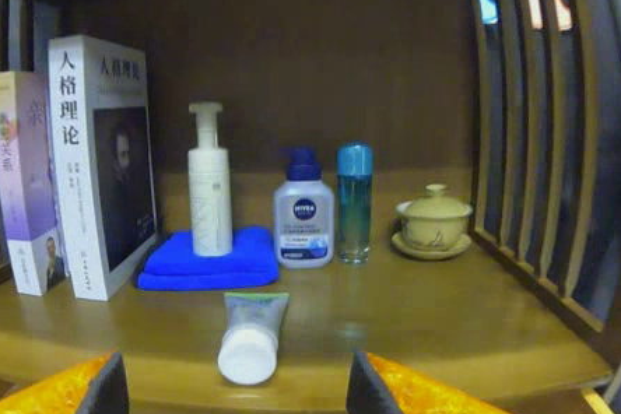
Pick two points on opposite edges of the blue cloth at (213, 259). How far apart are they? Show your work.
Real span: about 12.3 cm
Opposite edges: (146, 264), (274, 255)
Span in the image = sqrt((274 - 146)^2 + (264 - 255)^2) = 128 px
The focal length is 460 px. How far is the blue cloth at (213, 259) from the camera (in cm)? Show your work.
Distance = focal length * real span / span in the image = 460 * 12.3 / 128 = 44.2 cm
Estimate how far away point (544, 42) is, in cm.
31.9
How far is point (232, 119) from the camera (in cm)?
55.2
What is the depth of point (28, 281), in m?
0.389
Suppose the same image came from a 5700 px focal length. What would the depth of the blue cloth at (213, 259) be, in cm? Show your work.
Distance = focal length * real span / span in the image = 5700 * 12.3 / 128 = 547.7 cm
